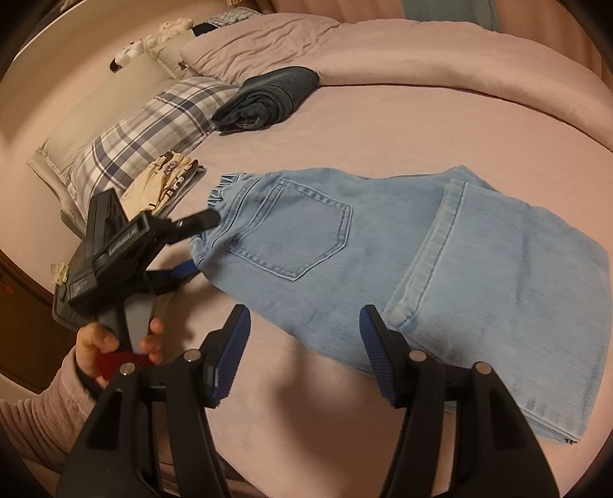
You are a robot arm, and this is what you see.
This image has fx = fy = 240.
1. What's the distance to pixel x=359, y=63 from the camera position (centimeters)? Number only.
40.9
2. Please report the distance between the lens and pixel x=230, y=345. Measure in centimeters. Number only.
9.0
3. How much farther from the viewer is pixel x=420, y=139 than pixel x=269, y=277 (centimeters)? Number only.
6.7
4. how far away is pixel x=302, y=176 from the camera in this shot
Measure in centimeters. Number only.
24.8
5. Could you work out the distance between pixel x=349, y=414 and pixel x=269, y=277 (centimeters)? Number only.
13.5
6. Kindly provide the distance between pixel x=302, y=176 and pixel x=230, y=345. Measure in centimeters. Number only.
20.2
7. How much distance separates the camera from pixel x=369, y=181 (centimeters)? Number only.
23.1
